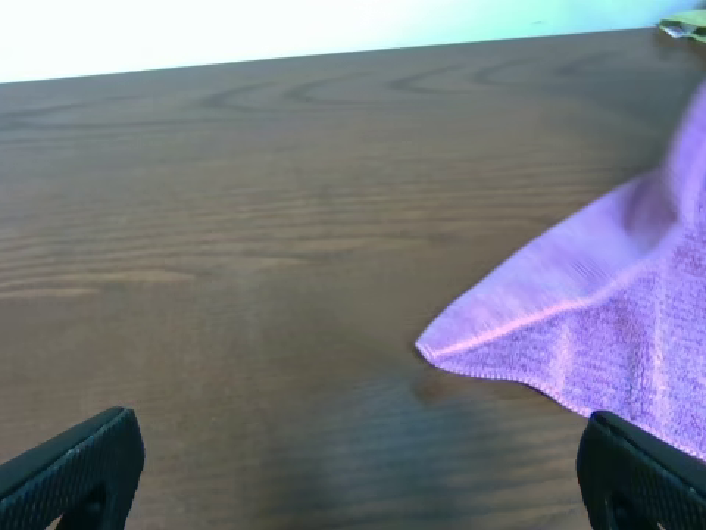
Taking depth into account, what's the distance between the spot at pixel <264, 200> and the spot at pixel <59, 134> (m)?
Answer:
0.232
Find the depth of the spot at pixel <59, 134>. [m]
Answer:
0.447
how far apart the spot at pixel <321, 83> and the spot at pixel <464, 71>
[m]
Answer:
0.162
